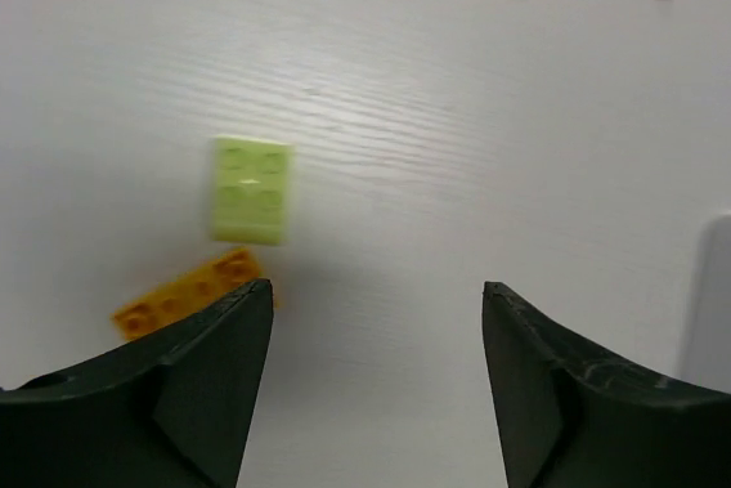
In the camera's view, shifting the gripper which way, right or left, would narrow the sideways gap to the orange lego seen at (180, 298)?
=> left
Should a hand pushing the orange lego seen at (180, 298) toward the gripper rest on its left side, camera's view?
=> yes
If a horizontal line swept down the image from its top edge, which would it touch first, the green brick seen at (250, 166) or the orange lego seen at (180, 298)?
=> the green brick
